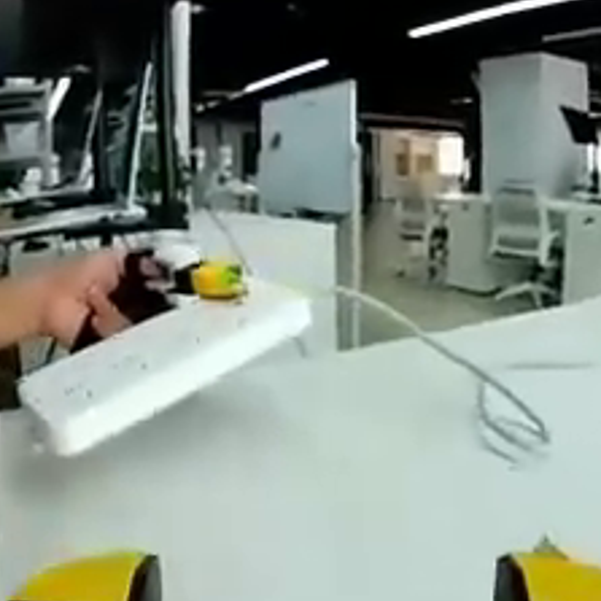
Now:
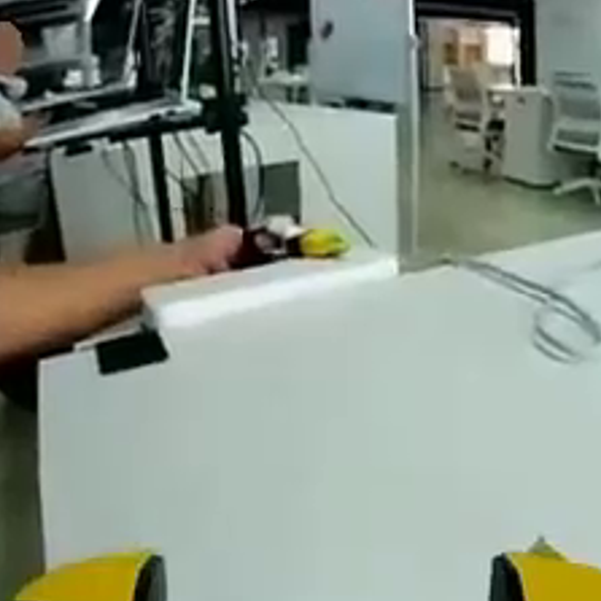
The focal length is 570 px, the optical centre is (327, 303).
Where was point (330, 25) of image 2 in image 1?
[278, 136]
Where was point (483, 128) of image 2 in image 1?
[427, 236]
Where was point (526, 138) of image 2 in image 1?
[469, 245]
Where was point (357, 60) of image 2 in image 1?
[304, 170]
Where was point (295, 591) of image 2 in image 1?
[179, 567]
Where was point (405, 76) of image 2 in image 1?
[348, 185]
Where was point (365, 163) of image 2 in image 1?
[306, 272]
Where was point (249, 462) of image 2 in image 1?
[157, 485]
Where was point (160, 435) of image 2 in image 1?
[90, 466]
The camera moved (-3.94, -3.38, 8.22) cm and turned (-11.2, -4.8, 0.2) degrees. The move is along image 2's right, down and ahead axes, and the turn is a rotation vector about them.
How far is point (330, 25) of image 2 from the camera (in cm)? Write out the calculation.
Same point in image 1: (278, 136)
Lens distortion: too large to triangulate
Estimated depth ≈ 263.3 cm
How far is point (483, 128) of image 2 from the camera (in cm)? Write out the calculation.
Same point in image 1: (427, 236)
Lens distortion: too large to triangulate
Estimated depth ≈ 441.4 cm
